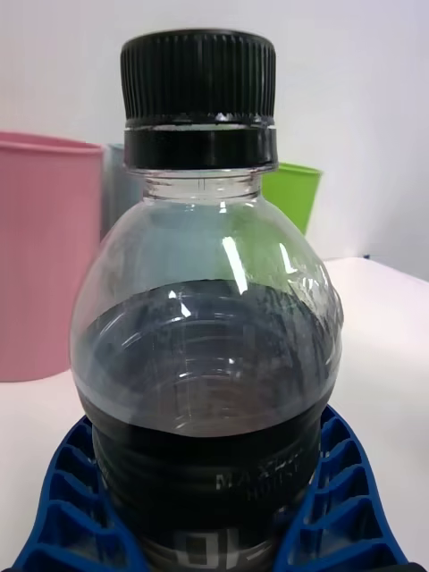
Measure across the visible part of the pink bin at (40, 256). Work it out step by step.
Actual size ~ 26.2 cm
Edge pixels: (51, 138), (51, 375)
Size in the image = 375 - 138 = 237 px
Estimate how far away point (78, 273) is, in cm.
34.1
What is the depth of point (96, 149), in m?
0.314
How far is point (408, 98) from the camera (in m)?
0.781
